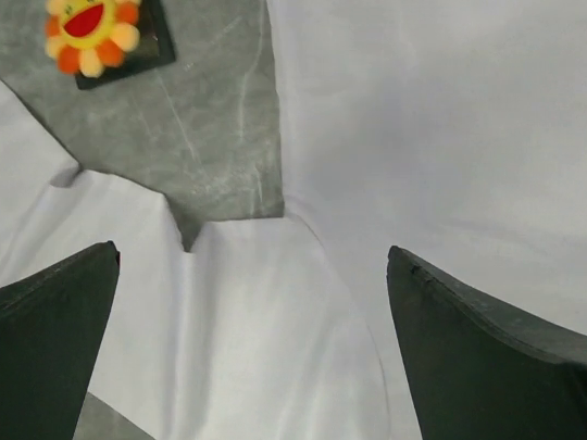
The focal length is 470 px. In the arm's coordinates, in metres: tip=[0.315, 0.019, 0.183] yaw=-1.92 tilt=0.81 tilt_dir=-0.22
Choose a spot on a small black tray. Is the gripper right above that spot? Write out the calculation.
Small black tray: pixel (149, 33)
Going straight down, the gripper lands at: (295, 207)
Offset right in the picture ≈ -0.097 m
Offset up in the picture ≈ 0.114 m
Picture right, in the arm's axes = (cos(yaw), sin(yaw)) = (cos(-1.92), sin(-1.92)) = (-0.342, -0.940)
Picture up, in the arm's axes = (-sin(yaw), cos(yaw)) = (0.940, -0.342)
Move = offset right × picture right + offset up × picture up = -0.097 × (-0.342, -0.940) + 0.114 × (0.940, -0.342) = (0.140, 0.052) m
Goal = tip + move = (0.315, 0.019) + (0.140, 0.052) = (0.455, 0.071) m
Length of the move = √(0.140² + 0.052²) = 0.149 m
Lined up (within 0.02 m)? 0.149 ≥ 0.02, so no
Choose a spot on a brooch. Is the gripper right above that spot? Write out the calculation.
Brooch: pixel (92, 22)
Going straight down, the gripper lands at: (295, 207)
Offset right in the picture ≈ -0.124 m
Offset up in the picture ≈ 0.115 m
Picture right, in the arm's axes = (cos(yaw), sin(yaw)) = (cos(-1.92), sin(-1.92)) = (-0.342, -0.940)
Picture up, in the arm's axes = (-sin(yaw), cos(yaw)) = (0.940, -0.342)
Move = offset right × picture right + offset up × picture up = -0.124 × (-0.342, -0.940) + 0.115 × (0.940, -0.342) = (0.151, 0.077) m
Goal = tip + move = (0.315, 0.019) + (0.151, 0.077) = (0.466, 0.096) m
Length of the move = √(0.151² + 0.077²) = 0.169 m
Lined up (within 0.02 m)? 0.169 ≥ 0.02, so no
